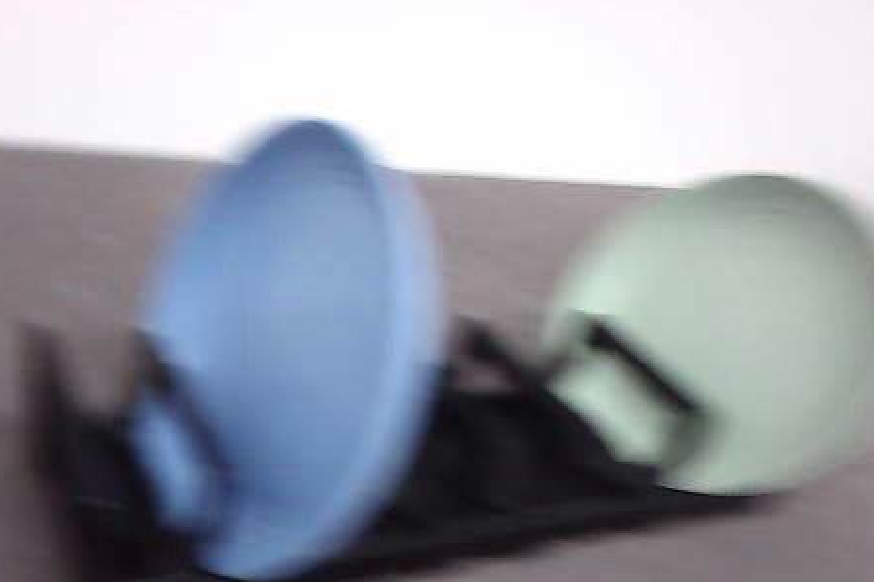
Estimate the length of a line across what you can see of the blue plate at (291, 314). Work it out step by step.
Actual size ≈ 20.1 cm
Edge pixels: (265, 579), (314, 121)
Size in the image = √((314 - 265)² + (579 - 121)²) = 461 px
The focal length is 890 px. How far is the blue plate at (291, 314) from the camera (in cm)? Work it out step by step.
Depth = focal length × actual size / size in the image = 890 × 20.1 / 461 = 38.8 cm
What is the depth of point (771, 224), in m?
0.539
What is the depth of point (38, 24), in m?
0.669
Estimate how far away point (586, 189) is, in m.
0.948
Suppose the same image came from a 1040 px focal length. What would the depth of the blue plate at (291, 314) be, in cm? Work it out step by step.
Depth = focal length × actual size / size in the image = 1040 × 20.1 / 461 = 45.3 cm
